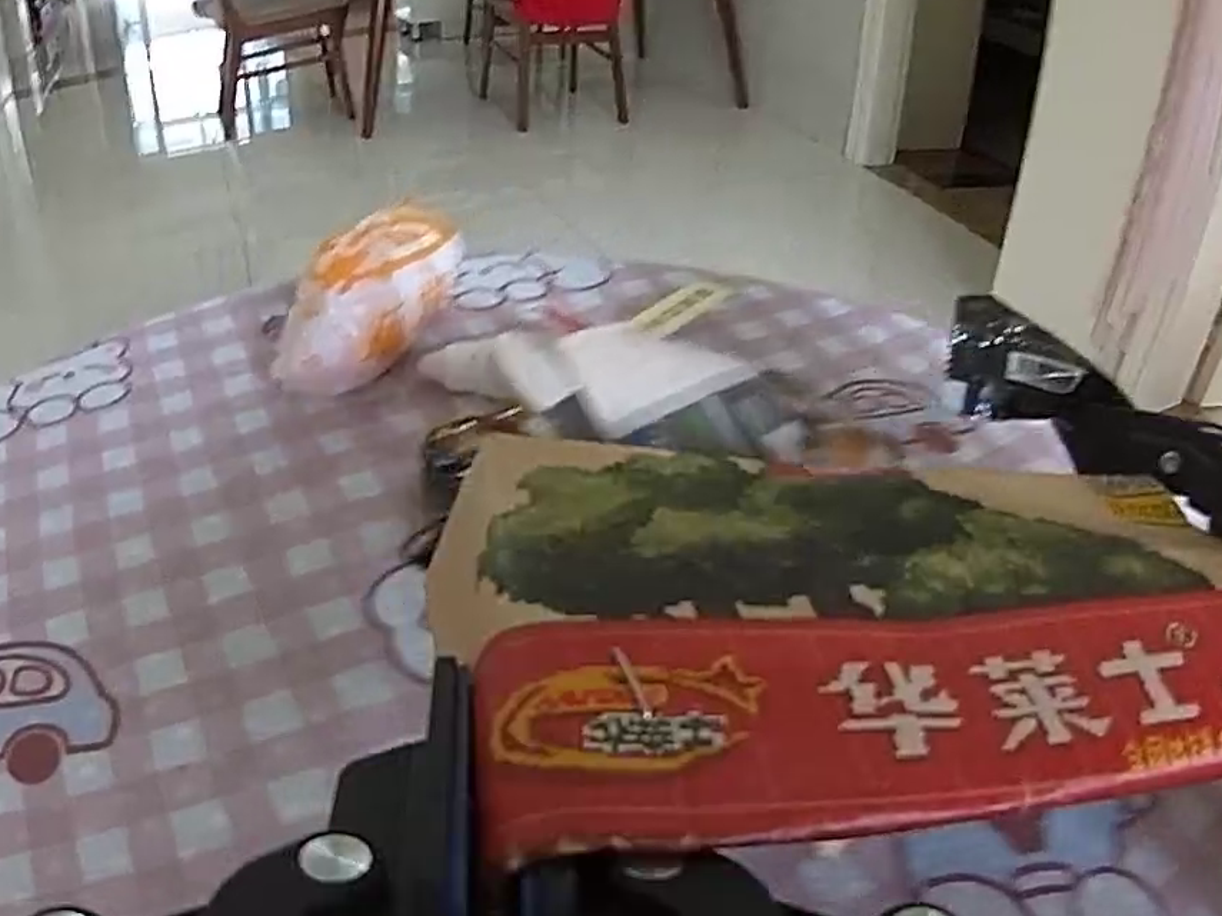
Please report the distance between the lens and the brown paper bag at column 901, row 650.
Somewhere near 11 cm.
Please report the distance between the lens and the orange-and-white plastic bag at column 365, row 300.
Somewhere near 28 cm.
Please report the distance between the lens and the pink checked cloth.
Somewhere near 23 cm.
